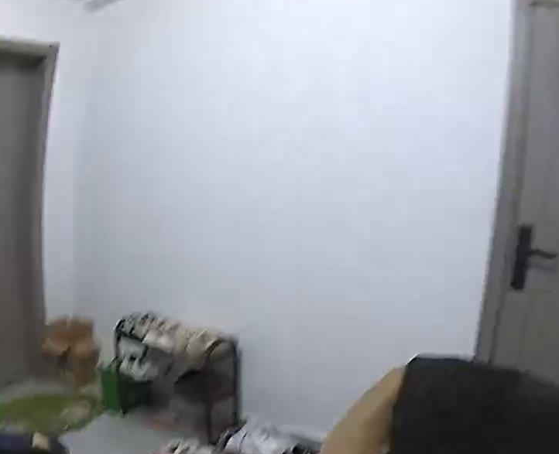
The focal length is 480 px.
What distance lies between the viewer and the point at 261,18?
202.8 cm

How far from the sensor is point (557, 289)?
1.446m

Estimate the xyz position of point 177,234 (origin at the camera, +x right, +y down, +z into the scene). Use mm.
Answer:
(-485, 21, 2256)

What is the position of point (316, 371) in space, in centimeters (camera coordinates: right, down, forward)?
(14.9, 60.0, 191.4)

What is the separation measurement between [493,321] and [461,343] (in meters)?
0.152

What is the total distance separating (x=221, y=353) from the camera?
1.987m

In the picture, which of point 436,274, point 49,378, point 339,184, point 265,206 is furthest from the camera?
point 49,378

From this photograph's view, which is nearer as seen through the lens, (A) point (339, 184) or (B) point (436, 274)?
(B) point (436, 274)

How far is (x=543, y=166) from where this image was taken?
4.826 feet

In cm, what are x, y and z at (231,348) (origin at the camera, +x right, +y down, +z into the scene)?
(-21.5, 52.3, 204.0)

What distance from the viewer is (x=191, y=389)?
79.29 inches

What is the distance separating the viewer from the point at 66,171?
2705 millimetres

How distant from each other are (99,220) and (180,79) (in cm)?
89.1

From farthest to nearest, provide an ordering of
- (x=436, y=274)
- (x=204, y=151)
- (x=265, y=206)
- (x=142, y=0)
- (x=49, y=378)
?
(x=49, y=378), (x=142, y=0), (x=204, y=151), (x=265, y=206), (x=436, y=274)

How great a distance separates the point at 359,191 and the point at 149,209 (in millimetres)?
1100

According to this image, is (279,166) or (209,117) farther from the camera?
(209,117)

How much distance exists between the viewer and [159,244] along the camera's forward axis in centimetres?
232.2

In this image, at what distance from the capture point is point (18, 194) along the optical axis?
2550 mm

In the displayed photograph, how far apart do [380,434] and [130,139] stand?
7.071 feet

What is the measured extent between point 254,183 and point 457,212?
2.784 feet

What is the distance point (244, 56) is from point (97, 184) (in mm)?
1090

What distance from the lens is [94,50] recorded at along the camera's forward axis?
261.0 centimetres
